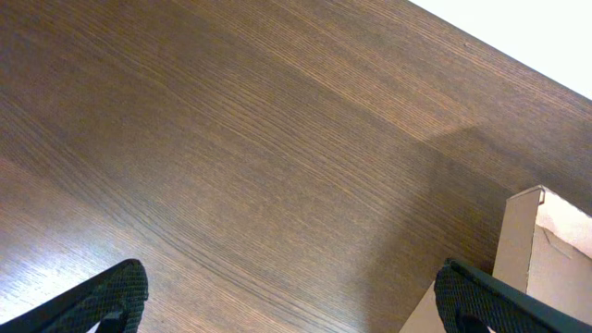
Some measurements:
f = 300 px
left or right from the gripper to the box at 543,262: Right.
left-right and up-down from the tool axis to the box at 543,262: 10.0 inches right, 6.0 inches down.
